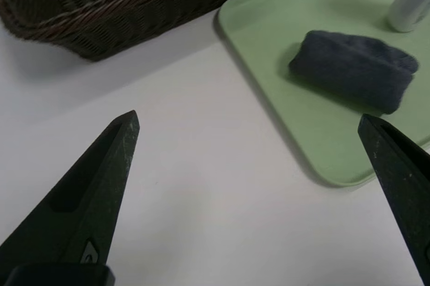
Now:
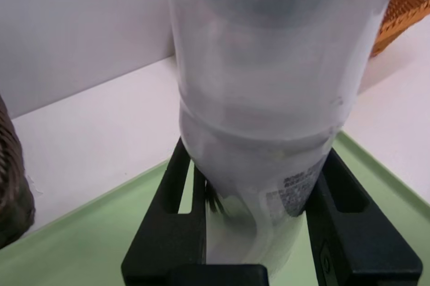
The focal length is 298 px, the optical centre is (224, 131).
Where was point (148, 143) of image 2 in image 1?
out of view
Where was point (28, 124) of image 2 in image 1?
out of view
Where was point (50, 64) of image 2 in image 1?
out of view
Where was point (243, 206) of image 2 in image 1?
out of view
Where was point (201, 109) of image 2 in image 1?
out of view
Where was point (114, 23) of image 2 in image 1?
out of view
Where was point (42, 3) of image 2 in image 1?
out of view
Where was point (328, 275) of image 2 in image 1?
on the gripper
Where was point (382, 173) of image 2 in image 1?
out of view
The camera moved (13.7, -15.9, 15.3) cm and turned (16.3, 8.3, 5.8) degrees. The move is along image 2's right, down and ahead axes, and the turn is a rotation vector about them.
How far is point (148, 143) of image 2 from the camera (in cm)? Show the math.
In image 1: out of view, so can't triangulate
Depth: about 34.6 cm
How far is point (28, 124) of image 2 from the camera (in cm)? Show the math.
In image 1: out of view, so can't triangulate
Depth: about 36.2 cm
